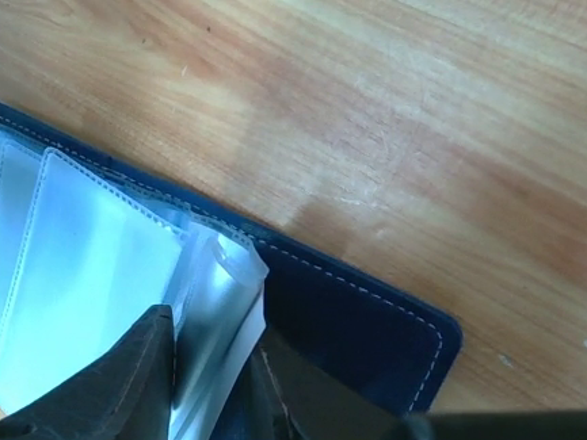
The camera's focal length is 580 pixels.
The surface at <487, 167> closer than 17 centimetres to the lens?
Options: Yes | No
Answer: Yes
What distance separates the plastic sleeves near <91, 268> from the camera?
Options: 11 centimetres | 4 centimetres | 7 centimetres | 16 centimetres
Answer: 16 centimetres
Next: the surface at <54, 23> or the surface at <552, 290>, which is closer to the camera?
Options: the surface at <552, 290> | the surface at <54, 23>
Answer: the surface at <552, 290>
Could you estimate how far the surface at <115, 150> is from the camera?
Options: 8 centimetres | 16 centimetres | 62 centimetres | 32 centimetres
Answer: 16 centimetres
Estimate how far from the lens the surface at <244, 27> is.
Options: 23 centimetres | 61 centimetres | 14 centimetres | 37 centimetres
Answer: 14 centimetres
